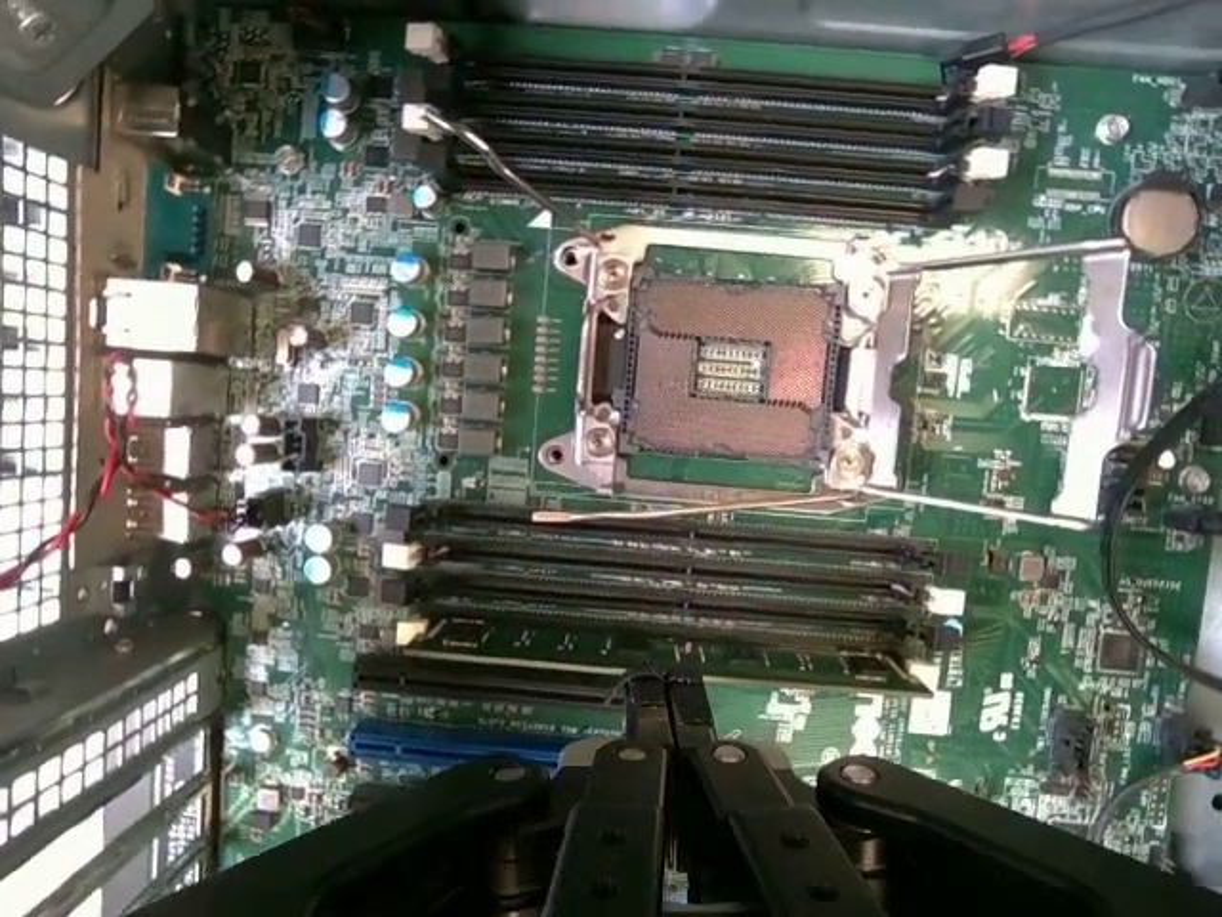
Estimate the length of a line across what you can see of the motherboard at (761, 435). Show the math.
Physical size ~ 22.9 cm
Edge pixels: (222, 435), (1137, 435)
Apparent size = 1137 - 222 = 915 px
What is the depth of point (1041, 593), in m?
0.214
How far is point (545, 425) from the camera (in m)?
0.215
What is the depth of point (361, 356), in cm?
21.5
